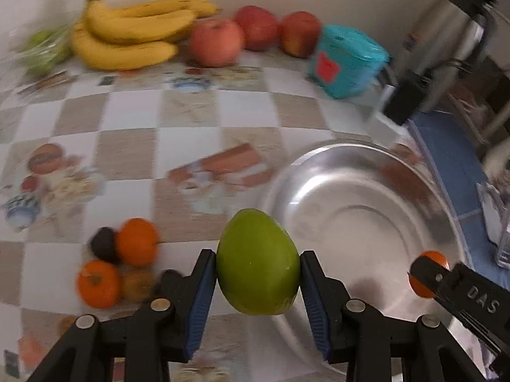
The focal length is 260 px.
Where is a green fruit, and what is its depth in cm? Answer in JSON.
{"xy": [258, 257], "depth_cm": 10.1}
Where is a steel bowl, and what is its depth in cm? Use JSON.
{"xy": [351, 202], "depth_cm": 25.1}
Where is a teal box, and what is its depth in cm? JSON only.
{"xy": [347, 60], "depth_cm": 28.2}
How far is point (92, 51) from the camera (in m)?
0.26
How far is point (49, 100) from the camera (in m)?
0.24
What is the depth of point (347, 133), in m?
0.30
